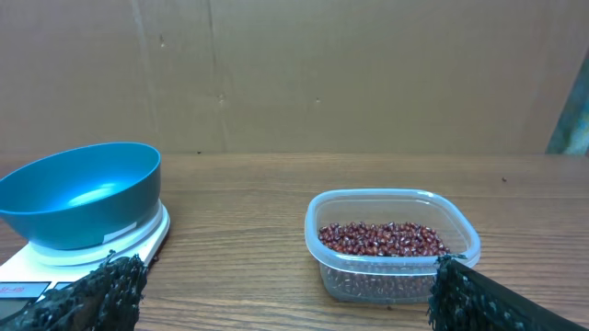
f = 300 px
Pushed sideways the long way to the frame's border, which border does the blue bowl seen at (62, 193) hit, right or left?
right
After spinning the image half a turn, is the scale seen at (41, 269) on the left-hand side?
no
